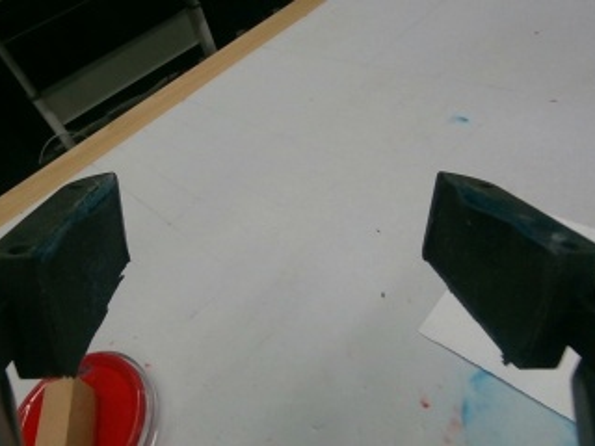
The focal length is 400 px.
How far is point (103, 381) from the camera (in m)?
0.209
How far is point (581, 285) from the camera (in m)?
0.068
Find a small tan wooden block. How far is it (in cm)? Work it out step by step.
Location: (67, 420)
Edges: (41, 411), (95, 411)
Apparent size = 95 - 41 = 54 px
Physical size ≈ 2.4 cm
Distance = focal length · physical size / apparent size = 400 · 2.4 / 54 = 17.8 cm
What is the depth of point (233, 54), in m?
0.517
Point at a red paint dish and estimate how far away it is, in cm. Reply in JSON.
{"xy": [116, 378], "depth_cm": 20.8}
